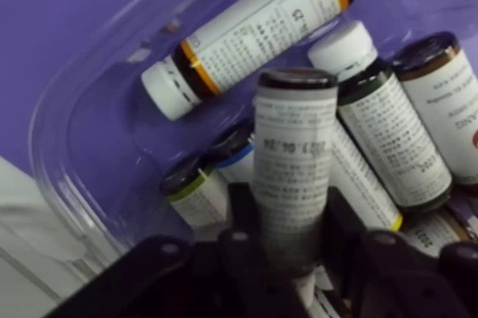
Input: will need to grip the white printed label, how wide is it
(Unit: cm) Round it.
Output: Approximately 2 centimetres.
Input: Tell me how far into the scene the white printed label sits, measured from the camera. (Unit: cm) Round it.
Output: Around 14 centimetres.
